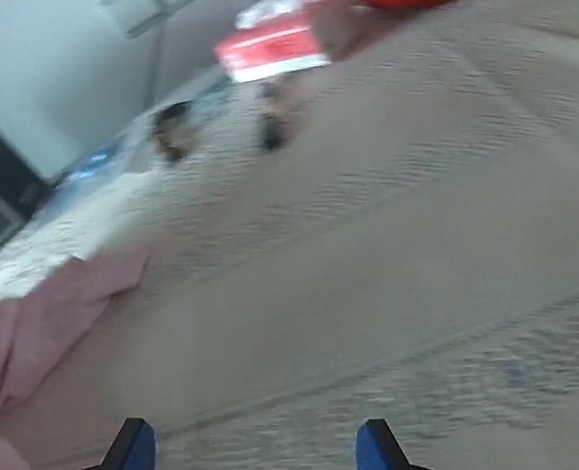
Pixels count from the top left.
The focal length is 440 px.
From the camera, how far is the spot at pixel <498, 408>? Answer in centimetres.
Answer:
~12.4 centimeters
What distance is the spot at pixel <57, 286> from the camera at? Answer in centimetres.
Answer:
~29.7 centimeters
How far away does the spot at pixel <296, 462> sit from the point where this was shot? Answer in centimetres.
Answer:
~14.3 centimeters
